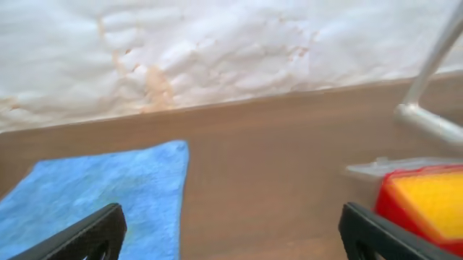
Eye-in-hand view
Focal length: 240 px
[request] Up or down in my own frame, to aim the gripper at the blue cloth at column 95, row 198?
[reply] down
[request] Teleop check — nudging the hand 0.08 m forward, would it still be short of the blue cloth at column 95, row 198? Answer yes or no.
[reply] yes
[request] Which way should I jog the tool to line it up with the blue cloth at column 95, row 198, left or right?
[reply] left
